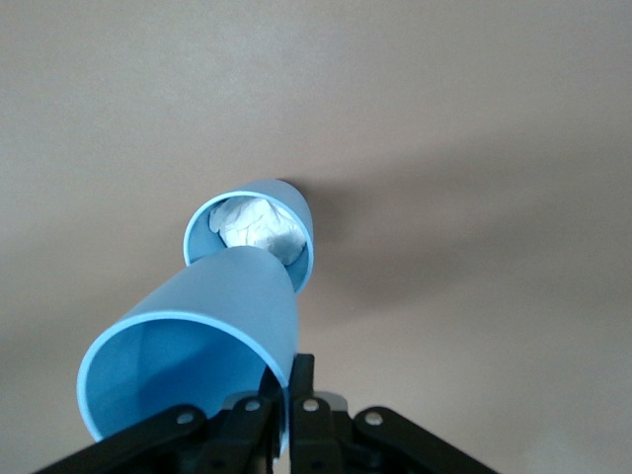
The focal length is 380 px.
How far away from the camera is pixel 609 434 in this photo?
383 millimetres

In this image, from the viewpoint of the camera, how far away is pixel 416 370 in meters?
0.37

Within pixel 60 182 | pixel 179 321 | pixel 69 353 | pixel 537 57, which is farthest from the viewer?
pixel 69 353

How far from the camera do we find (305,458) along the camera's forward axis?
3.44 inches

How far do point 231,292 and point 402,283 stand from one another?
22.7 centimetres

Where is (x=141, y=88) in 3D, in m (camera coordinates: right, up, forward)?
(-0.140, 0.119, 0.300)

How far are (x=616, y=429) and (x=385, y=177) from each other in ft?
1.15

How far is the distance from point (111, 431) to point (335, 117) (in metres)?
0.25

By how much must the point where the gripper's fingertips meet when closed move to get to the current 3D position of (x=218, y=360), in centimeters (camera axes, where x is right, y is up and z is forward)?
(-3.9, -0.2, 2.8)

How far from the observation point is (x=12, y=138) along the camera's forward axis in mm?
318

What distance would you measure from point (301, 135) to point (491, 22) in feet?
0.53

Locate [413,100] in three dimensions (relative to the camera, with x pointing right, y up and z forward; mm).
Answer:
(73, 107, 294)

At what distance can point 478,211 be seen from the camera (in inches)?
12.54

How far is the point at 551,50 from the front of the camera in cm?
27.9

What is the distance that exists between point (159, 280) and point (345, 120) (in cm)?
22.0

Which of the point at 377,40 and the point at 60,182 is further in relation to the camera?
the point at 60,182

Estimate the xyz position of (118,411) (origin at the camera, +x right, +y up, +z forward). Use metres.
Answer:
(-0.073, -0.064, 0.139)

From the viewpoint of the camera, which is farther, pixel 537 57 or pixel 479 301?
pixel 479 301

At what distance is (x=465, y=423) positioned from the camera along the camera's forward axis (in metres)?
0.39

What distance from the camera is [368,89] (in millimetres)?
293

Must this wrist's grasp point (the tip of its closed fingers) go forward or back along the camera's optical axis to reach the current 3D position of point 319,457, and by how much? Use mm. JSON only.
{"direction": "back", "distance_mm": 76}

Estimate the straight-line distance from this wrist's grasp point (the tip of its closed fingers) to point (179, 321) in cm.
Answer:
6.4

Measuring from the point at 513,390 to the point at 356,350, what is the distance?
161 mm

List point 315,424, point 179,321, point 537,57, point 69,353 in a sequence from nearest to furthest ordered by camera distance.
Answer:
point 315,424
point 179,321
point 537,57
point 69,353

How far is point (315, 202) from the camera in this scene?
0.32m

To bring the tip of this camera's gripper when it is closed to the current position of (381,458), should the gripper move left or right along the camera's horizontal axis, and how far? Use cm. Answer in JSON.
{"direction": "right", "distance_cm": 2.8}

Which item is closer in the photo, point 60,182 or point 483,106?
point 483,106
